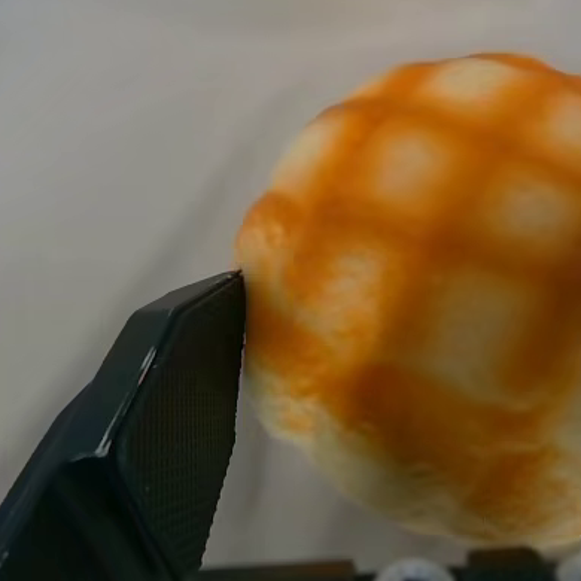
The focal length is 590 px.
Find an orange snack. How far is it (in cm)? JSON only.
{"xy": [471, 286], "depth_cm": 8.1}
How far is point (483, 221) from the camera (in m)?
0.085
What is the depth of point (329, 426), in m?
0.083
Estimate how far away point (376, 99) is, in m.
0.103
